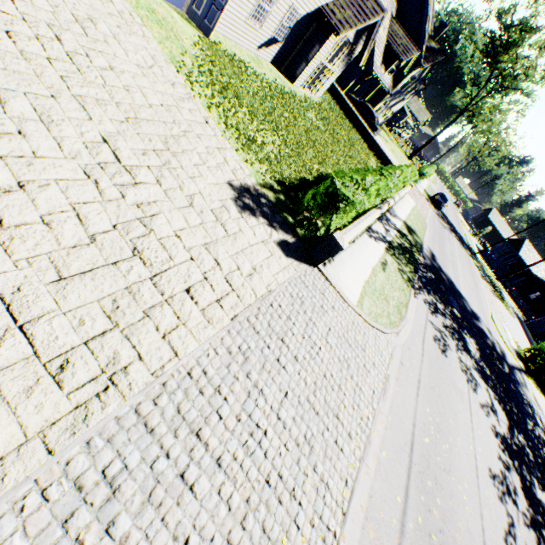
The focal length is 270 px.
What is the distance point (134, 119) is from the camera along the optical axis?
5285 mm

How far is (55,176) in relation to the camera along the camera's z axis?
3.66m

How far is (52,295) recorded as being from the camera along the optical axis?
2.97 metres

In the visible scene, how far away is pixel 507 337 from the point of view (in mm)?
22156

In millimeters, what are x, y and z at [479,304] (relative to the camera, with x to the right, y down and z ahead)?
(16491, 2540, 21672)

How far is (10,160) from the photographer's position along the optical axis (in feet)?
11.1

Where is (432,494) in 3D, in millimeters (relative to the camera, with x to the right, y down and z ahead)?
(3300, 4585, 5633)

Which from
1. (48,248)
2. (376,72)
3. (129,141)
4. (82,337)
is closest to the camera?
(82,337)

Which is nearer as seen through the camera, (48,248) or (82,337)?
(82,337)

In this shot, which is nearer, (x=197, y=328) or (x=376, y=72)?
(x=197, y=328)

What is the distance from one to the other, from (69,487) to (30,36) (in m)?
6.65

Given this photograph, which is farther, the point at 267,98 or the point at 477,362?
the point at 477,362

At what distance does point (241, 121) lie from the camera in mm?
8492

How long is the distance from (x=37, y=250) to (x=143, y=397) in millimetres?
2050

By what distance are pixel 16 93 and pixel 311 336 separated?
6.09 metres

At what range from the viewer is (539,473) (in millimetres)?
10820

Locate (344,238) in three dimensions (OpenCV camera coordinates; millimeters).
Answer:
(1735, -811, 6570)

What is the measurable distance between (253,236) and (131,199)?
2.49 metres

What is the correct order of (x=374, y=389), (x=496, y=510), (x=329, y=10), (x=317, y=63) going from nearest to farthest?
(x=374, y=389)
(x=496, y=510)
(x=329, y=10)
(x=317, y=63)

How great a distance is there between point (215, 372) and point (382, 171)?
1128 centimetres

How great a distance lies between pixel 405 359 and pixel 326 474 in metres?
4.90

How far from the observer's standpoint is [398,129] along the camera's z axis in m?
58.5

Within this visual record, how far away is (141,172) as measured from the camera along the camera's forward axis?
4727 millimetres
